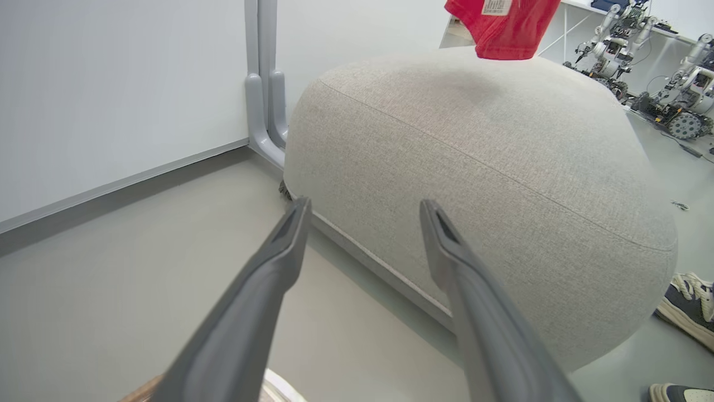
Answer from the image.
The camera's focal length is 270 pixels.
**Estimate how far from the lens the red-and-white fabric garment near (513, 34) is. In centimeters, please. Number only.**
37

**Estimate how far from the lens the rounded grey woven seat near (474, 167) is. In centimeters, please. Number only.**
32

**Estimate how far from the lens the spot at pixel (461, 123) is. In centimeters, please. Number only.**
34

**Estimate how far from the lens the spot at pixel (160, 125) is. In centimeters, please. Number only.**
51

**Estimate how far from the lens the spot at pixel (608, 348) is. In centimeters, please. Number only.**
30

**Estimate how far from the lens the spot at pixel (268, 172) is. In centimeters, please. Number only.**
72

